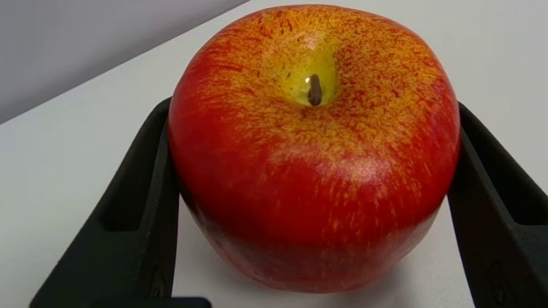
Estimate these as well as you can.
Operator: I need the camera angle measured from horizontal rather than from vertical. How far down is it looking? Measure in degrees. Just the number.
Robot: 59
